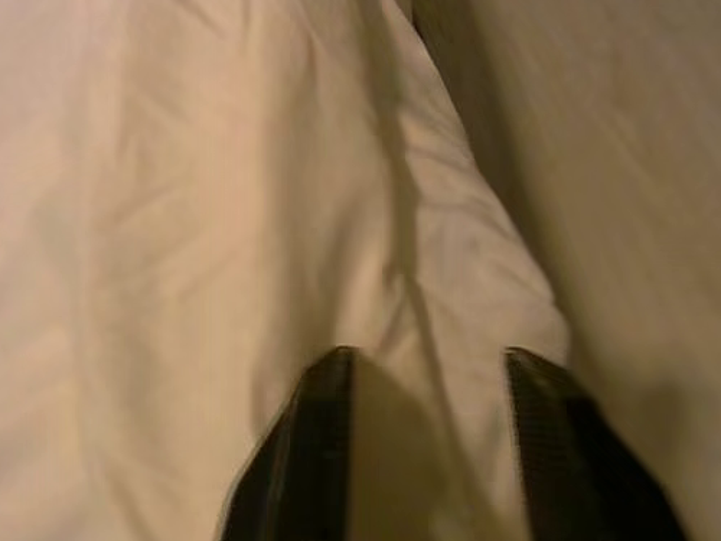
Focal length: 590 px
Operator: From the camera, how far is pixel (547, 456)?
Robot: 86 millimeters
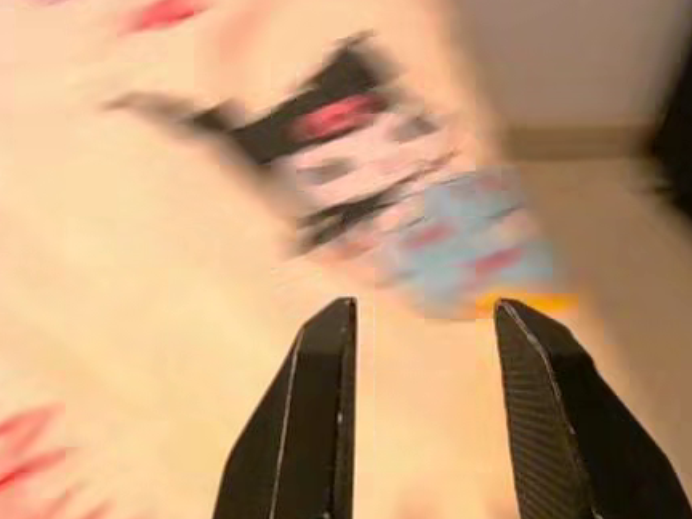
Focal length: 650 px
Operator: From the camera, how far is pixel (582, 455)?
Robot: 74 millimeters
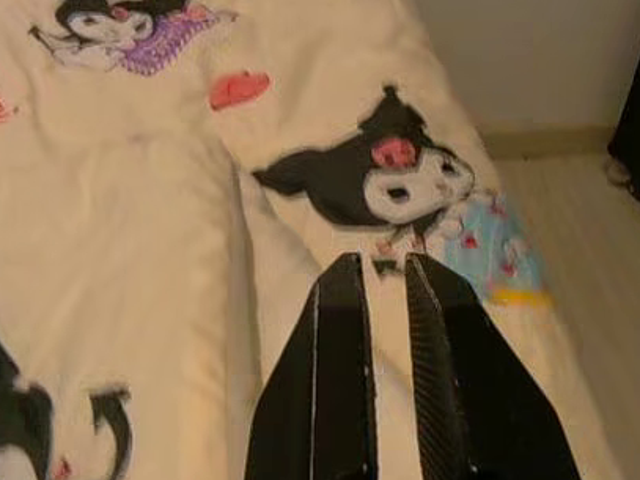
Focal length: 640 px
Operator: From the camera, how far is pixel (29, 427)?
Robot: 325 millimeters
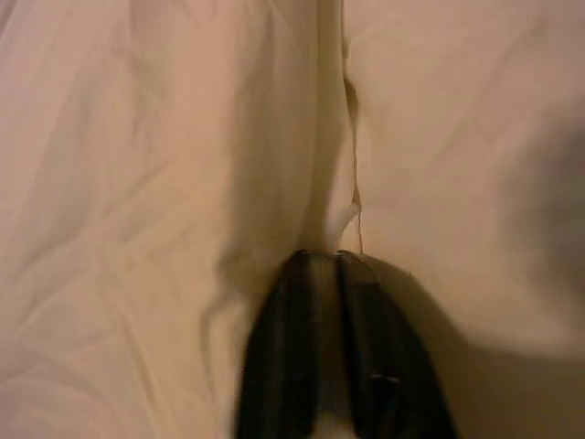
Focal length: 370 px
Operator: From the camera, how far is pixel (393, 15)?
Robot: 94 millimeters
